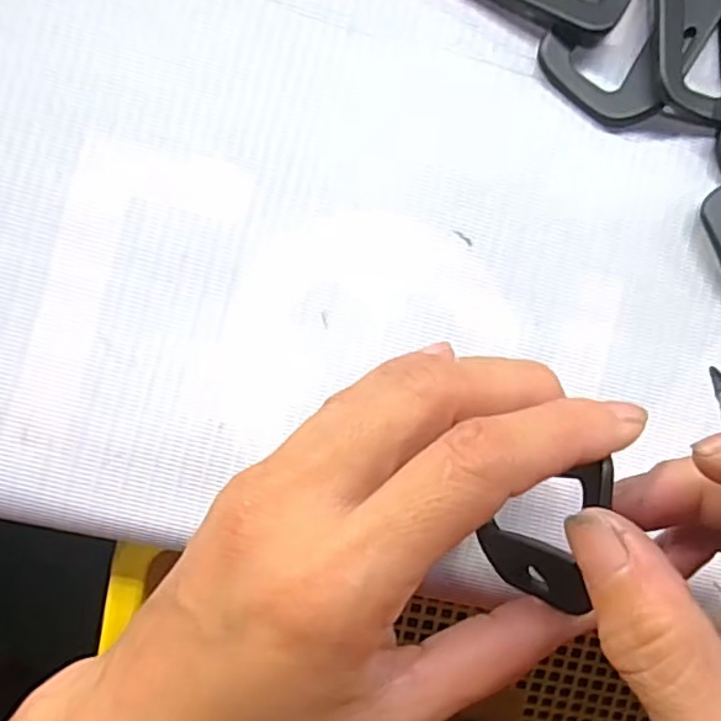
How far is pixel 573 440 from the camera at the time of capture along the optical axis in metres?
0.14

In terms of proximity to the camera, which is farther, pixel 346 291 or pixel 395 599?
pixel 346 291

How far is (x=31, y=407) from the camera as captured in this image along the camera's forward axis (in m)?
0.22

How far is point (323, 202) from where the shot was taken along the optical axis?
0.730 feet

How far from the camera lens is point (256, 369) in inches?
8.53

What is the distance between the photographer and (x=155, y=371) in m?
0.22

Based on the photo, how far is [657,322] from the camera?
0.711 feet

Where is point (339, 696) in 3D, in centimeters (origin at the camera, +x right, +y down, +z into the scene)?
(-0.4, 6.9, 13.9)

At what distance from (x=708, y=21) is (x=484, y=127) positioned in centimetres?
7.5

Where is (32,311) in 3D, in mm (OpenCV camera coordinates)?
(-89, -11, 222)

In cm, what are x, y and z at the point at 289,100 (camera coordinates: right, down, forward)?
(-1.8, -7.3, 22.8)

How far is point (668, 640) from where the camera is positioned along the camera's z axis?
0.396 feet

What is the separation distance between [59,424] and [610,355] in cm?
16.1

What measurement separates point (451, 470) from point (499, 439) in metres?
0.01

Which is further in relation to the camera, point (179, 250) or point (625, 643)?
point (179, 250)

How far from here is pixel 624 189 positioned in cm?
22.4

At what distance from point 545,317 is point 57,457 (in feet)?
0.48

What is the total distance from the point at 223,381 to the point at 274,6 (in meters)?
0.11

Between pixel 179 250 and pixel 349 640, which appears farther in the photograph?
pixel 179 250

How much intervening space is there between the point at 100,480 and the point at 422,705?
0.11m

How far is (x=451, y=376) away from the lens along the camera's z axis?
5.83 inches
